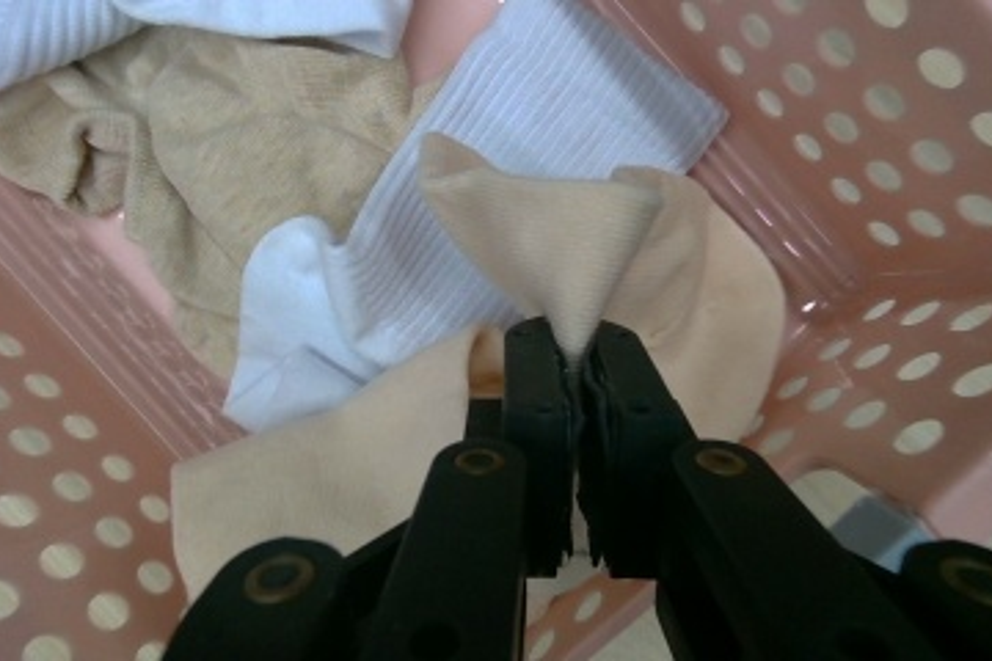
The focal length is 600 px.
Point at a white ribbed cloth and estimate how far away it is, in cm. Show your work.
Position in the image: (558, 100)
Endpoints: (248, 425), (635, 48)
Span in pixels = sqrt((635 - 248)^2 + (425 - 48)^2) = 540 px
Real span: about 15.0 cm
Distance from the camera = focal length * real span / span in pixels = 600 * 15.0 / 540 = 16.7 cm
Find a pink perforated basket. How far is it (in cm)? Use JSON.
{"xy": [894, 166], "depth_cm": 13.3}
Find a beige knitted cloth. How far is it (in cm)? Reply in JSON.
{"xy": [221, 133], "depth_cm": 15.6}
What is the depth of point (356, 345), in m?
0.15
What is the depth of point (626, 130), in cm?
16.5
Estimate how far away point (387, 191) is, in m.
0.15
